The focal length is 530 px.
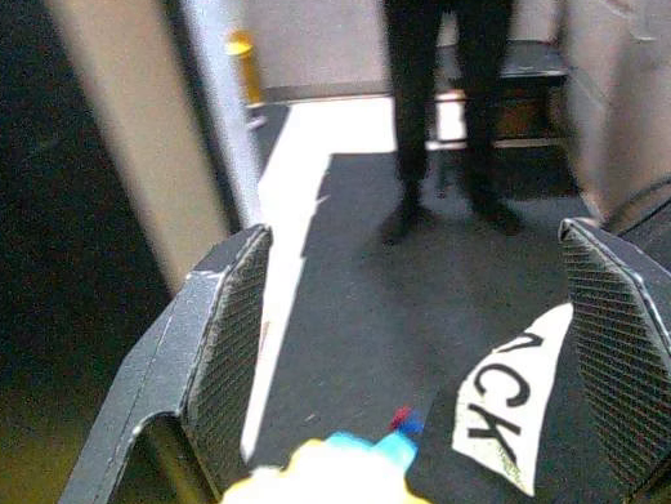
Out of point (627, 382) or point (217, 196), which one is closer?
point (627, 382)

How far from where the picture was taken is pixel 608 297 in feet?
0.286

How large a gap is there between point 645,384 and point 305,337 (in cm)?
115.2

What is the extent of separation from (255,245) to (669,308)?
7.0 centimetres

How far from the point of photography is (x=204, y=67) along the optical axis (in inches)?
40.45

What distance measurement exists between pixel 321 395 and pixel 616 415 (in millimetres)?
1036

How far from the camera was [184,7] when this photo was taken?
3.155 ft

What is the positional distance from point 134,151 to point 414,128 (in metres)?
0.729

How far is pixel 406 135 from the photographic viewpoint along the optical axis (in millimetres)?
1368

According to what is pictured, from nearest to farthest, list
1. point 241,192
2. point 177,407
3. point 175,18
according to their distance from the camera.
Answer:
point 177,407
point 175,18
point 241,192

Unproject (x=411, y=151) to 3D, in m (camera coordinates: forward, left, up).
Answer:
(1.395, -0.203, 0.269)

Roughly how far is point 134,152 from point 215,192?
28.6 centimetres

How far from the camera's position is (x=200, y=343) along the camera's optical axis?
75 mm

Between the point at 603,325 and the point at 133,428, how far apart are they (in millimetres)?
75

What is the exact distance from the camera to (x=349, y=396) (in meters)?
1.076

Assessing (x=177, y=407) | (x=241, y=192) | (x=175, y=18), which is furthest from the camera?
(x=241, y=192)

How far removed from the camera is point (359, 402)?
1063 mm

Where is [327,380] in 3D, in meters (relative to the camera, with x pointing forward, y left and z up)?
(1.109, 0.015, -0.267)

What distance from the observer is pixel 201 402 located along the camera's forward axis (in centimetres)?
7.3

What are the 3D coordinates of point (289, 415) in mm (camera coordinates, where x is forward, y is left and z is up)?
(1052, 90, -320)

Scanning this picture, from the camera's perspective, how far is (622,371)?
0.082 metres

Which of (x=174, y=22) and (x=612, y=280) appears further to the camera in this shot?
(x=174, y=22)

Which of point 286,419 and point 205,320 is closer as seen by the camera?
point 205,320
